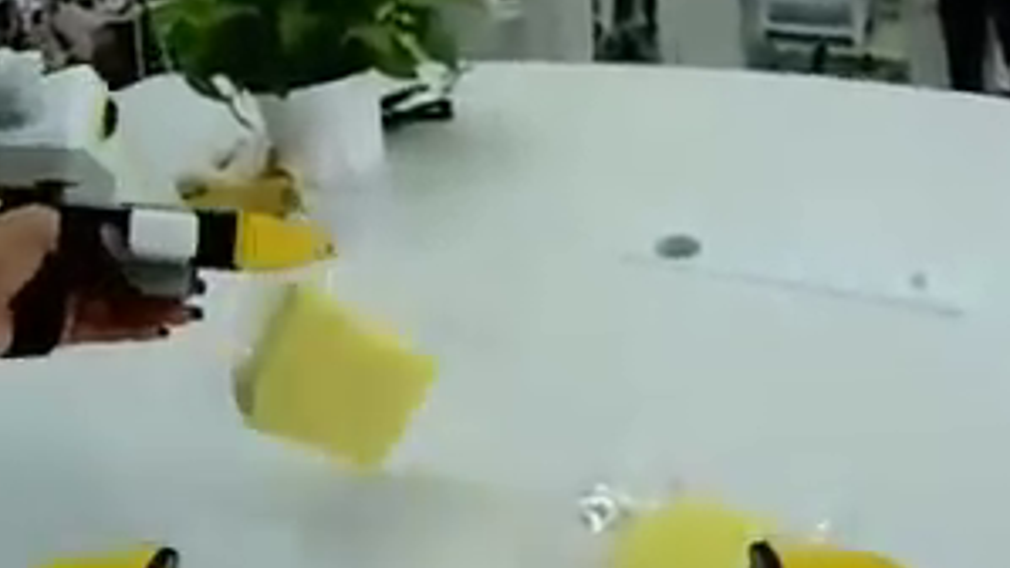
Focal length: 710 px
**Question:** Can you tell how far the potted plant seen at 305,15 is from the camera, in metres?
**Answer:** 0.697 metres

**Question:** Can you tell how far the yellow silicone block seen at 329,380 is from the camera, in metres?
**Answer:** 0.335 metres

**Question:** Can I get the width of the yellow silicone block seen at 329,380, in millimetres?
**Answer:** 83 millimetres

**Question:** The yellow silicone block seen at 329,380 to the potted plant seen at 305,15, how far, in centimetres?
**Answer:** 48.1 centimetres

